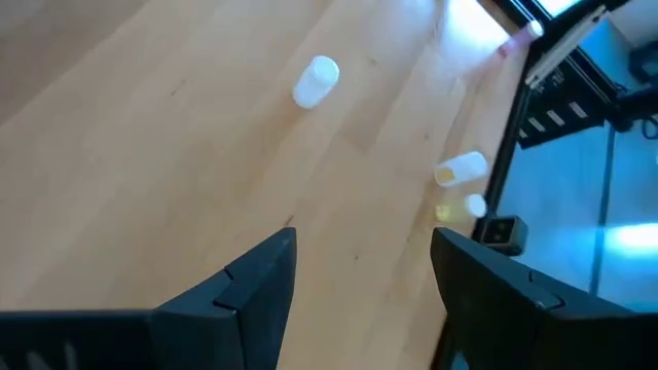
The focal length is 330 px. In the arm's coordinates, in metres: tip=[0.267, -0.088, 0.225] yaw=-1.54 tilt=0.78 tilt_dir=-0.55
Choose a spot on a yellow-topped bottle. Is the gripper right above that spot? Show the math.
Yellow-topped bottle: at (460, 169)
Going straight down, the gripper lands at: (223, 271)
Error right in the image ~ 0.260 m
Error up in the image ~ 0.124 m
Image right, in the arm's axes = (cos(yaw), sin(yaw)) = (cos(-1.54), sin(-1.54)) = (0.031, -1.000)
Image up, in the arm's axes = (-sin(yaw), cos(yaw)) = (1.000, 0.031)
Move = error right * image right + error up * image up = 0.260 * (0.031, -1.000) + 0.124 * (1.000, 0.031) = (0.132, -0.256) m
Target = tip + move = (0.267, -0.088) + (0.132, -0.256) = (0.399, -0.344) m
Length of the move = sqrt(0.132**2 + (-0.256)**2) = 0.288 m
Lined up (within 0.02 m)? 0.288 >= 0.02, so no
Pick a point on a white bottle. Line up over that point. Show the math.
White bottle: at (316, 81)
Going straight down, the gripper lands at: (223, 271)
Error right in the image ~ 0.063 m
Error up in the image ~ 0.185 m
Image right, in the arm's axes = (cos(yaw), sin(yaw)) = (cos(-1.54), sin(-1.54)) = (0.031, -1.000)
Image up, in the arm's axes = (-sin(yaw), cos(yaw)) = (1.000, 0.031)
Move = error right * image right + error up * image up = 0.063 * (0.031, -1.000) + 0.185 * (1.000, 0.031) = (0.187, -0.057) m
Target = tip + move = (0.267, -0.088) + (0.187, -0.057) = (0.454, -0.145) m
Length of the move = sqrt(0.187**2 + (-0.057)**2) = 0.195 m
Lined up before the move (within 0.02 m)? 0.195 >= 0.02, so no
